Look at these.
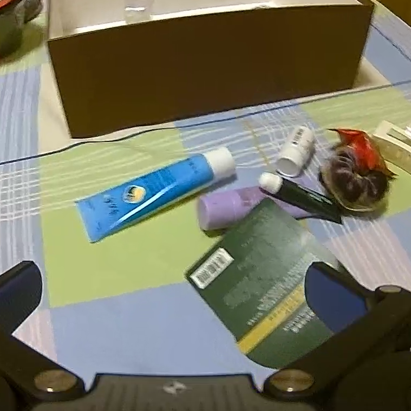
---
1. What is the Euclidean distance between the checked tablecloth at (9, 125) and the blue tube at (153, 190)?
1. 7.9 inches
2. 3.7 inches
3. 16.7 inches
1
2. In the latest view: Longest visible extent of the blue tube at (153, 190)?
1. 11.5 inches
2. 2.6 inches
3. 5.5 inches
3
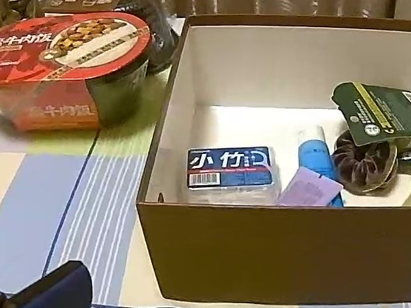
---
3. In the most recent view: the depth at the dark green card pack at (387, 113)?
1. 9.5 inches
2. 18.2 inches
2
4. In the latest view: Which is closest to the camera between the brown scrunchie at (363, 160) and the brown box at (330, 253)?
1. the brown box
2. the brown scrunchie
1
